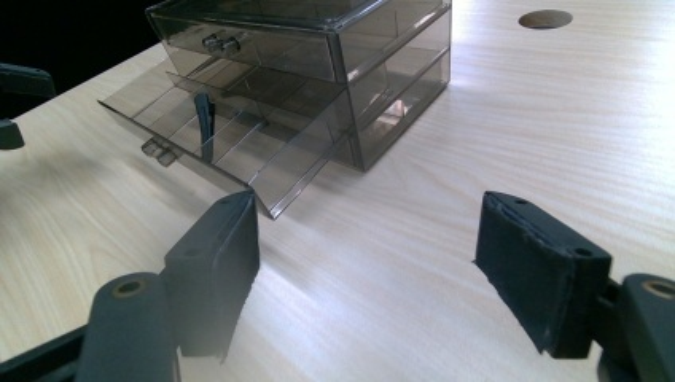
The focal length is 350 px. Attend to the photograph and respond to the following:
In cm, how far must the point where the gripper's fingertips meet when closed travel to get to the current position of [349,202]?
12.3

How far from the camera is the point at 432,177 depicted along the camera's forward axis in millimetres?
236

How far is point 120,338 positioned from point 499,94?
0.302m

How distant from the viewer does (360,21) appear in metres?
0.193

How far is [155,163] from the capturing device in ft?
1.061

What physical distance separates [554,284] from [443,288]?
11.6cm

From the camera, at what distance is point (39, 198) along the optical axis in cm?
32.5

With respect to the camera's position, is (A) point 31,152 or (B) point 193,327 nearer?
(B) point 193,327

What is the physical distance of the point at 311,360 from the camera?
16.9 centimetres

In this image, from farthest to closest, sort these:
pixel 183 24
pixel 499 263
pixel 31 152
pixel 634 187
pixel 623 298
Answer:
pixel 31 152 > pixel 183 24 > pixel 634 187 > pixel 499 263 > pixel 623 298

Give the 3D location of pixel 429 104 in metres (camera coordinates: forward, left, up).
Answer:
(0.291, -0.077, 0.073)

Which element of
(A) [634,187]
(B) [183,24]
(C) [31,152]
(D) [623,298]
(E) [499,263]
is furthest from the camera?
(C) [31,152]

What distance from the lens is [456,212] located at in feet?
0.694

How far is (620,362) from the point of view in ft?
0.203

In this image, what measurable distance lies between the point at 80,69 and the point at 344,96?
76.6 centimetres

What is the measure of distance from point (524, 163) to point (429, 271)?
0.341ft

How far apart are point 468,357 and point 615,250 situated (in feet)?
0.314

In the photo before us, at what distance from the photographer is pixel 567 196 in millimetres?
203

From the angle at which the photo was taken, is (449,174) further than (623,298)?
Yes

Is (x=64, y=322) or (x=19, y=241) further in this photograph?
(x=19, y=241)

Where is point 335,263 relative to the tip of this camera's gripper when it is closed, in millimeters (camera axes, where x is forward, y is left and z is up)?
(92, 10, -36)

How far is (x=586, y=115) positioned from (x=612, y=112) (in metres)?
0.016

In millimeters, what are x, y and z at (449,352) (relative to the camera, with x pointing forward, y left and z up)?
(158, -52, -75)

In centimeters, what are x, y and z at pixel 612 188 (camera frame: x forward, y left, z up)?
(20.0, -16.0, 0.1)

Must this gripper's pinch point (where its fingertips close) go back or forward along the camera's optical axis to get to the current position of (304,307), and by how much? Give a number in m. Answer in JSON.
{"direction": "forward", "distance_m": 0.076}

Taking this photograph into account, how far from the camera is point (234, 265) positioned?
0.263ft

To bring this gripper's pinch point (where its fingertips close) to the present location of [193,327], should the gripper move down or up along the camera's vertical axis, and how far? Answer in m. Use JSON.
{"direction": "down", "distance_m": 0.022}
